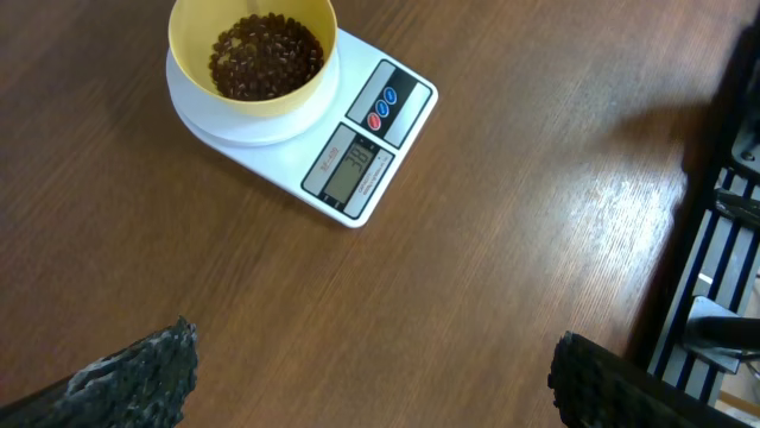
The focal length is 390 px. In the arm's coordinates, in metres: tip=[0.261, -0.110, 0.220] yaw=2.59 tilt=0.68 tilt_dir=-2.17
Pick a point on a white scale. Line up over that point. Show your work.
White scale: at (328, 150)
Where the gripper would land: (368, 318)
Error right in the image ≈ -0.037 m
Error up in the image ≈ 0.138 m
Image right, in the arm's axes = (cos(yaw), sin(yaw)) = (cos(2.59), sin(2.59)) = (-0.852, 0.524)
Image up, in the arm's axes = (-sin(yaw), cos(yaw)) = (-0.524, -0.852)
Move = error right * image right + error up * image up = -0.037 * (-0.852, 0.524) + 0.138 * (-0.524, -0.852) = (-0.041, -0.137) m
Goal = tip + move = (0.261, -0.110) + (-0.041, -0.137) = (0.220, -0.247) m
Distance to move = sqrt((-0.041)^2 + (-0.137)^2) = 0.143 m
Lined up already (within 0.02 m)? 0.143 >= 0.02, so no
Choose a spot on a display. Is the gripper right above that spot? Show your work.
Display: at (354, 164)
Where the gripper would land: (368, 318)
Error right in the image ≈ -0.014 m
Error up in the image ≈ 0.128 m
Image right, in the arm's axes = (cos(yaw), sin(yaw)) = (cos(2.59), sin(2.59)) = (-0.852, 0.524)
Image up, in the arm's axes = (-sin(yaw), cos(yaw)) = (-0.524, -0.852)
Move = error right * image right + error up * image up = -0.014 * (-0.852, 0.524) + 0.128 * (-0.524, -0.852) = (-0.055, -0.116) m
Goal = tip + move = (0.261, -0.110) + (-0.055, -0.116) = (0.206, -0.226) m
Distance to move = sqrt((-0.055)^2 + (-0.116)^2) = 0.128 m
Lined up (within 0.02 m)? 0.128 >= 0.02, so no
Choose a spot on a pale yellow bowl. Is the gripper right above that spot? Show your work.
Pale yellow bowl: at (202, 18)
Where the gripper would land: (368, 318)
Error right in the image ≈ -0.134 m
Error up in the image ≈ 0.227 m
Image right, in the arm's axes = (cos(yaw), sin(yaw)) = (cos(2.59), sin(2.59)) = (-0.852, 0.524)
Image up, in the arm's axes = (-sin(yaw), cos(yaw)) = (-0.524, -0.852)
Move = error right * image right + error up * image up = -0.134 * (-0.852, 0.524) + 0.227 * (-0.524, -0.852) = (-0.005, -0.264) m
Goal = tip + move = (0.261, -0.110) + (-0.005, -0.264) = (0.256, -0.374) m
Distance to move = sqrt((-0.005)^2 + (-0.264)^2) = 0.264 m
Lined up (within 0.02 m)? 0.264 >= 0.02, so no
